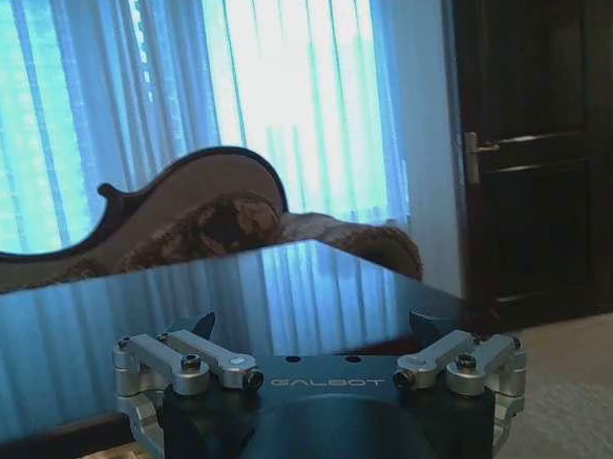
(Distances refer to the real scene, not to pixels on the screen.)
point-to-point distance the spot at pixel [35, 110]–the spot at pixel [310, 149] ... 4 ft.
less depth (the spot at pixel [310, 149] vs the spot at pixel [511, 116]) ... The spot at pixel [511, 116].
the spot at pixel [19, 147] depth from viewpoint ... 6 ft.
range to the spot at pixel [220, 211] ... 5 ft.
